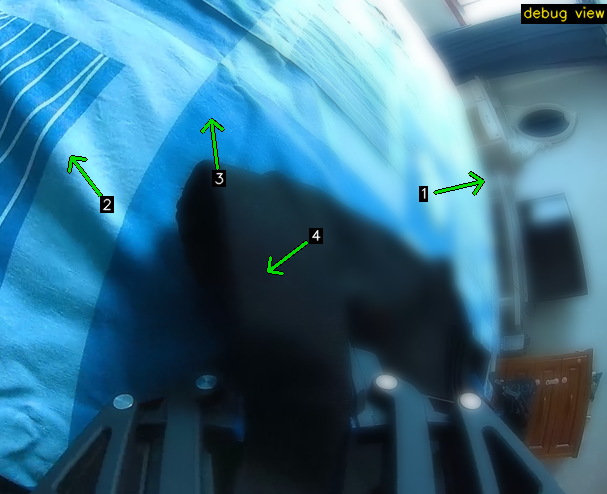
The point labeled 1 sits 100.8 cm from the camera.
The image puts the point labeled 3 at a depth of 12.7 cm.
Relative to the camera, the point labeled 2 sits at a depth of 7.5 cm.
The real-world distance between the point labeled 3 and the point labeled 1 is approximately 122.1 cm.
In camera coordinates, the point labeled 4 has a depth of 8.2 cm.
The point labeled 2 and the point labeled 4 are 8.9 cm apart.
